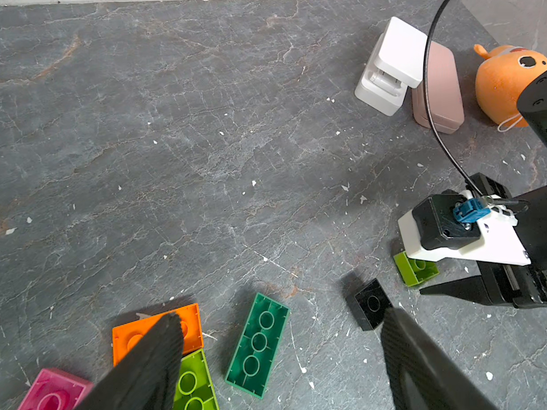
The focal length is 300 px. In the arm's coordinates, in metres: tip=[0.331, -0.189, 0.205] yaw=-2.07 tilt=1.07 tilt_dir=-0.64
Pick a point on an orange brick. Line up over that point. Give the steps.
Orange brick: pixel (194, 324)
Spot straight below the gripper: (227, 356)
Gap right in the image ≈ -0.031 m
Gap up in the image ≈ 0.021 m
Image right, in the arm's axes = (cos(yaw), sin(yaw)) = (cos(-2.07), sin(-2.07)) = (-0.479, -0.878)
Image up, in the arm's axes = (-sin(yaw), cos(yaw)) = (0.878, -0.479)
Move = gap right × image right + gap up × image up = -0.031 × (-0.479, -0.878) + 0.021 × (0.878, -0.479) = (0.033, 0.017) m
New position = tip + move = (0.331, -0.189) + (0.033, 0.017) = (0.364, -0.172) m
Length of the move = √(0.033² + 0.017²) = 0.037 m
Lined up before the move (within 0.02 m)? 0.037 ≥ 0.02, so no
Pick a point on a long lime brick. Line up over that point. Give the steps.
Long lime brick: pixel (195, 404)
Spot straight below the gripper: (227, 356)
Gap right in the image ≈ -0.022 m
Gap up in the image ≈ -0.029 m
Image right, in the arm's axes = (cos(yaw), sin(yaw)) = (cos(-2.07), sin(-2.07)) = (-0.479, -0.878)
Image up, in the arm's axes = (-sin(yaw), cos(yaw)) = (0.878, -0.479)
Move = gap right × image right + gap up × image up = -0.022 × (-0.479, -0.878) + (-0.029) × (0.878, -0.479) = (-0.015, 0.033) m
New position = tip + move = (0.331, -0.189) + (-0.015, 0.033) = (0.316, -0.156) m
Length of the move = √((-0.015)² + 0.033²) = 0.036 m
Lined up before the move (within 0.02 m)? 0.036 ≥ 0.02, so no
